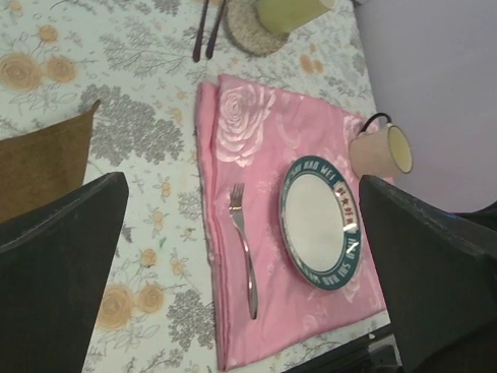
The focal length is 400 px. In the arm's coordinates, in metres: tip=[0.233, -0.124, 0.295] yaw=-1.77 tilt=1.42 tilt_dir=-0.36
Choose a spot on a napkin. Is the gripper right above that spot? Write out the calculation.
Napkin: at (256, 127)
Spot straight below the gripper: (5, 264)
Offset right in the picture ≈ 0.275 m
Offset up in the picture ≈ 0.224 m
Picture right, in the arm's axes = (cos(yaw), sin(yaw)) = (cos(-1.77), sin(-1.77)) = (-0.198, -0.980)
Picture up, in the arm's axes = (-sin(yaw), cos(yaw)) = (0.980, -0.198)
Move = offset right * picture right + offset up * picture up = 0.275 * (-0.198, -0.980) + 0.224 * (0.980, -0.198) = (0.165, -0.314) m
Target = tip + move = (0.233, -0.124) + (0.165, -0.314) = (0.398, -0.438) m
Length of the move = sqrt(0.165^2 + (-0.314)^2) = 0.355 m
Lined up (within 0.02 m)? 0.355 >= 0.02, so no
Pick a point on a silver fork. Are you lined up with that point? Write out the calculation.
Silver fork: at (238, 188)
Spot straight below the gripper: (5, 264)
Offset right in the picture ≈ 0.242 m
Offset up in the picture ≈ 0.122 m
Picture right, in the arm's axes = (cos(yaw), sin(yaw)) = (cos(-1.77), sin(-1.77)) = (-0.198, -0.980)
Picture up, in the arm's axes = (-sin(yaw), cos(yaw)) = (0.980, -0.198)
Move = offset right * picture right + offset up * picture up = 0.242 * (-0.198, -0.980) + 0.122 * (0.980, -0.198) = (0.072, -0.261) m
Target = tip + move = (0.233, -0.124) + (0.072, -0.261) = (0.305, -0.385) m
Length of the move = sqrt(0.072^2 + (-0.261)^2) = 0.271 m
Lined up (within 0.02 m)? 0.271 >= 0.02, so no
